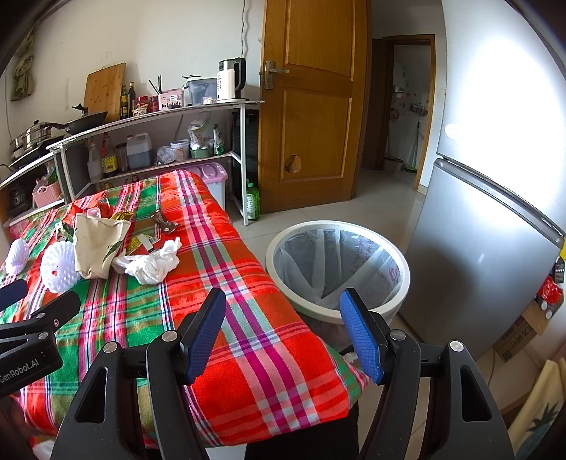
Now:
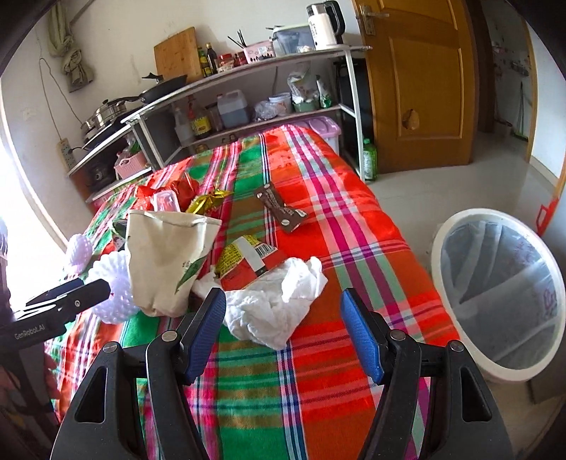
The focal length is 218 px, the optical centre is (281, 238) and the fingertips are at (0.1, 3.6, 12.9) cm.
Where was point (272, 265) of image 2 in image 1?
[157, 247]
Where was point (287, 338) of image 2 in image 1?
[163, 277]
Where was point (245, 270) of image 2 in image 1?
[142, 249]
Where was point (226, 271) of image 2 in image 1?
[132, 250]
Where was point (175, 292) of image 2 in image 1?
[102, 262]
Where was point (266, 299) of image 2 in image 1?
[152, 257]
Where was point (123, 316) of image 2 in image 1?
[65, 285]
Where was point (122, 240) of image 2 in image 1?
[66, 235]
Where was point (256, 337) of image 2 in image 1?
[146, 274]
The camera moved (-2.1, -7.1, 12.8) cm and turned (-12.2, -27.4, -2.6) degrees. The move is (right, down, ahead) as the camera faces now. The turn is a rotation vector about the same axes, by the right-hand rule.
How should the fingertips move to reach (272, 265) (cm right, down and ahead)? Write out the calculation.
Match in image 1: (157, 247)
Lens distortion: large, but it has little effect on this depth
With the camera's turn undone = (157, 247) rotated by (12.2, 27.4, 2.6) degrees = (273, 198)
Disparity in y = 198 - 265 = -67 px
Pixels from centre = 198 - 238 = -40 px
Depth = (focal length * move down - pixels from centre * move ahead) / disparity = (218 * (-7.1) - (-40) * 12.8) / (-67) = (-1547.8 - (-512)) / (-67) = -1035.8 / (-67) = 15.5 cm
Right of the camera = (x - centre x) * depth / focal length = (272 - 281) * 15.5 / 218 = -0.6 cm
Down from the camera = (y - centre y) * depth / focal length = (265 - 238) * 15.5 / 218 = 1.9 cm
From the fingertips = (right, down, depth) - fingertips = (-0.6, 1.9, 15.5) - (0.1, 3.6, 12.9) = (-0.7, -1.7, 2.6) cm
Would closing now pinch that exact spot? no
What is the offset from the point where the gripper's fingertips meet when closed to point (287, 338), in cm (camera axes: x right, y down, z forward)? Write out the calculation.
Match in image 1: (163, 277)
Lens distortion: large, but it has little effect on this depth
With the camera's turn undone = (163, 277) rotated by (12.2, 27.4, 2.6) degrees = (278, 225)
Disparity in y = 225 - 338 = -113 px
Pixels from centre = 225 - 238 = -13 px
Depth = (focal length * move down - pixels from centre * move ahead) / disparity = (218 * (-7.1) - (-13) * 12.8) / (-113) = (-1547.8 - (-166.4)) / (-113) = -1381.4 / (-113) = 12.2 cm
Right of the camera ≈ 0.3 cm
Down from the camera ≈ 6.1 cm
From the fingertips = (right, down, depth) - fingertips = (0.3, 6.1, 12.2) - (0.1, 3.6, 12.9) = (0.2, 2.5, -0.7) cm
Would closing now pinch that exact spot? no
